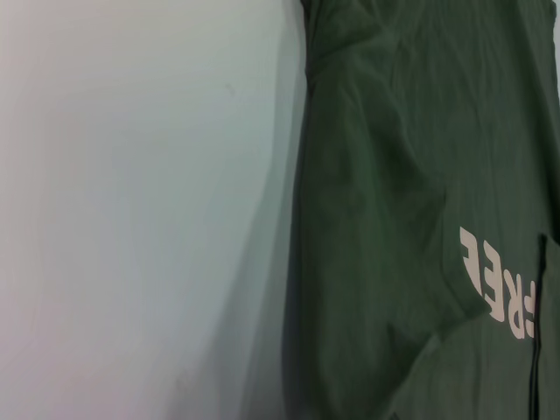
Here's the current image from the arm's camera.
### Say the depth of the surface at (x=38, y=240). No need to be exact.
roughly 6 in

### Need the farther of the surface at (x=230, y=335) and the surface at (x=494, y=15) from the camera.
the surface at (x=494, y=15)

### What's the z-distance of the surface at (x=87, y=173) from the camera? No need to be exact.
roughly 6 in

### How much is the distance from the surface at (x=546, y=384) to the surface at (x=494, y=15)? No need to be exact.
roughly 13 in

